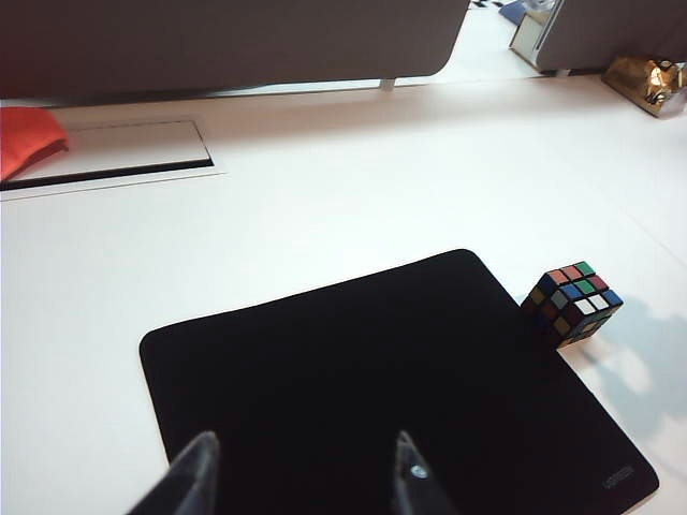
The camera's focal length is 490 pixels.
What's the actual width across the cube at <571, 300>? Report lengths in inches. 3.3 inches
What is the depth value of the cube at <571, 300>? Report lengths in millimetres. 464 millimetres
